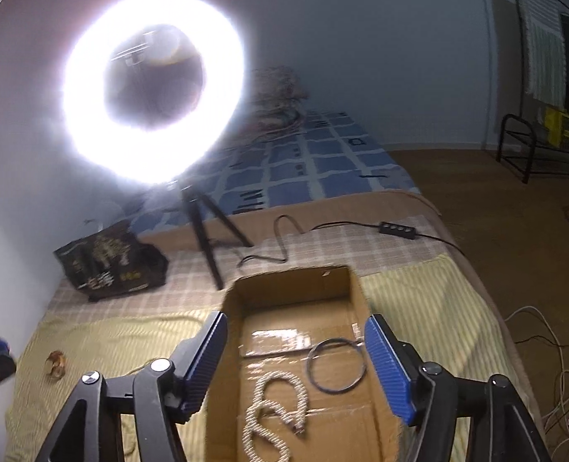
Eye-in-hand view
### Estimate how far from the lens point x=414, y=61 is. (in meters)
I'd say 1.203 meters.

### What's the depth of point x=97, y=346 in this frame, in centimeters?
34.2 centimeters.

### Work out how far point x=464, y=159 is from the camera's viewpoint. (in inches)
That's 54.4 inches.

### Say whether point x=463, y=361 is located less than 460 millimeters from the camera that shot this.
yes

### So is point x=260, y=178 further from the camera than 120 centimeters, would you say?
no

